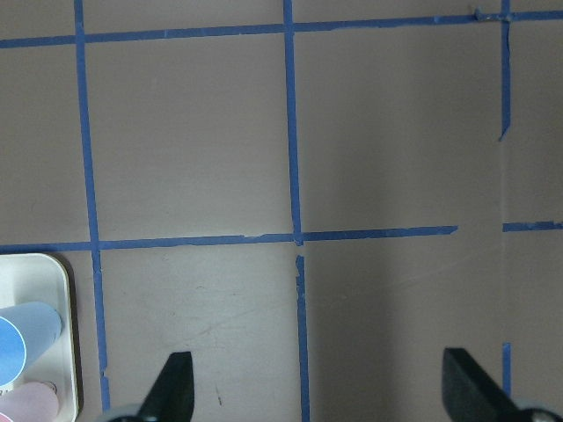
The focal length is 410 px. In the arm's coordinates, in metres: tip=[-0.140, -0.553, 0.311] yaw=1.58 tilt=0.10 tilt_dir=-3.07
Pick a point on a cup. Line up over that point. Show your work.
Cup: pixel (30, 325)
Spot straight below the gripper: (298, 256)
Offset right in the picture ≈ -0.284 m
Offset up in the picture ≈ -0.060 m
Picture right, in the arm's axes = (cos(yaw), sin(yaw)) = (cos(1.58), sin(1.58)) = (-0.009, 1.000)
Picture up, in the arm's axes = (-sin(yaw), cos(yaw)) = (-1.000, -0.009)
Move = offset right · picture right + offset up · picture up = -0.284 · (-0.009, 1.000) + (-0.060) · (-1.000, -0.009) = (0.063, -0.283) m
New position = tip + move = (-0.140, -0.553) + (0.063, -0.283) = (-0.077, -0.836) m
Length of the move = √(0.063² + (-0.283)²) = 0.290 m
Lined up already (within 0.02 m)? 0.290 ≥ 0.02, so no
